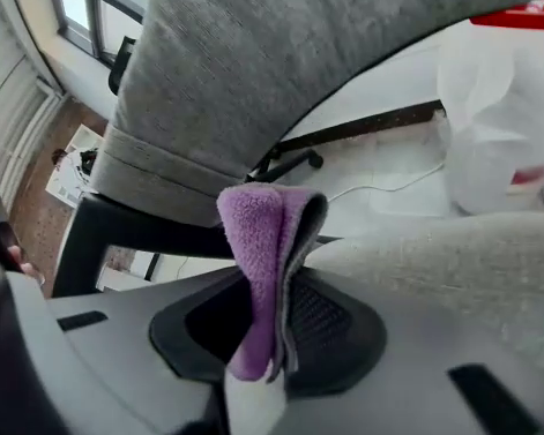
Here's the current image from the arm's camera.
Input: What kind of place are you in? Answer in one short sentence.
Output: I'm indoors, in a room with fabric-covered seating and a window.
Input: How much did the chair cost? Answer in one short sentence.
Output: I can't tell what the chair cost from this image.
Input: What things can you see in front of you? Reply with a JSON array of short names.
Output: ["purple and grey cloth", "grey fabric chair", "white plastic bag", "white cable", "window", "gripper"]
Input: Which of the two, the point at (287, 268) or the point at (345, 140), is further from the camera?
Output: The point at (345, 140).
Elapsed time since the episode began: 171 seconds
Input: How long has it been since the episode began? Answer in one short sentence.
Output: It has been 171 seconds since the episode began.
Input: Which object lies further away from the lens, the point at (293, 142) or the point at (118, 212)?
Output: The point at (293, 142).
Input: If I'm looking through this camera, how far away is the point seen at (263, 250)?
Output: 96mm.
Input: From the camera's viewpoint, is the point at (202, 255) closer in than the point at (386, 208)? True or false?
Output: True.
